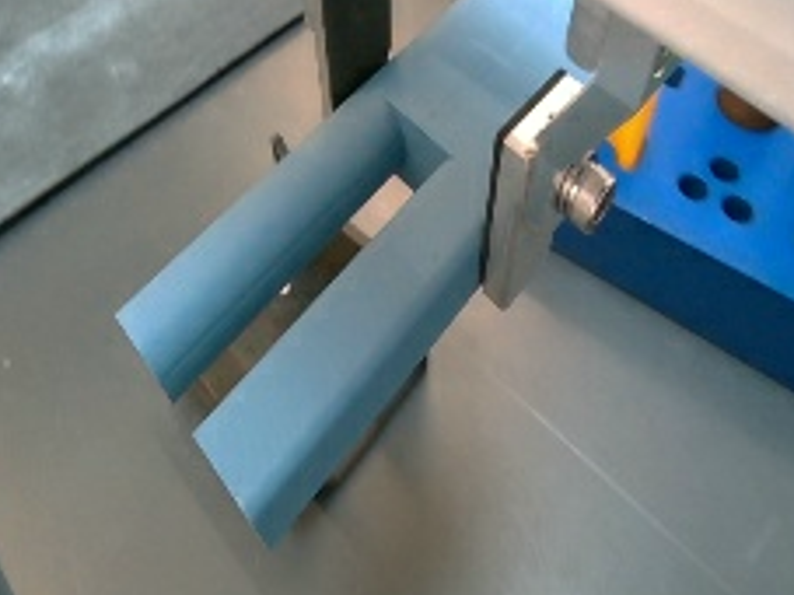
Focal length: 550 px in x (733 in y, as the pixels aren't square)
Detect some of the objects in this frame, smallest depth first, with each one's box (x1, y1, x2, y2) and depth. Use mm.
yellow peg: [609, 91, 661, 172]; 339 mm
brown peg: [717, 84, 780, 133]; 359 mm

